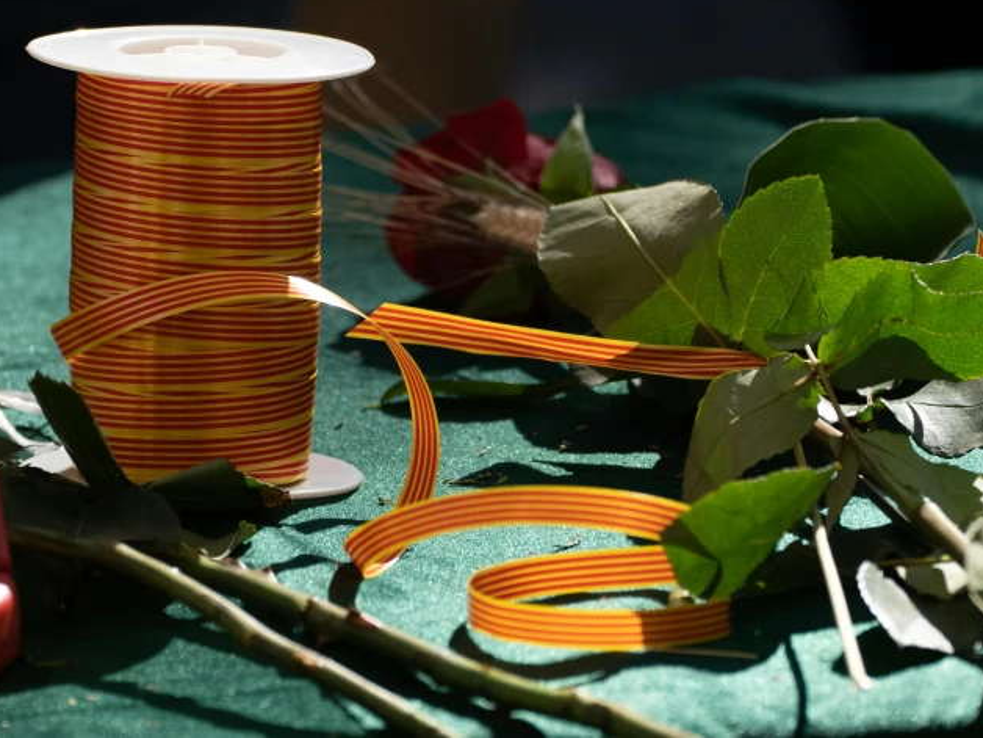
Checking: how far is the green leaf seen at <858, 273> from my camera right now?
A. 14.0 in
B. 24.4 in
B
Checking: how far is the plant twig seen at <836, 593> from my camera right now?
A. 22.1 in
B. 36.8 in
A
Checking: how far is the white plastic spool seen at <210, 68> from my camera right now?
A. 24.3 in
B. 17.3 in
A
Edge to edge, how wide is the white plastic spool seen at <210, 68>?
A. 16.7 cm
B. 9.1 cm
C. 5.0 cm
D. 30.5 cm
B
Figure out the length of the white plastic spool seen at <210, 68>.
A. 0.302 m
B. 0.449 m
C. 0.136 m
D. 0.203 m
C
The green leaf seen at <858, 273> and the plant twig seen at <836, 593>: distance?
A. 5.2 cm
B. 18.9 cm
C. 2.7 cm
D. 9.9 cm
D
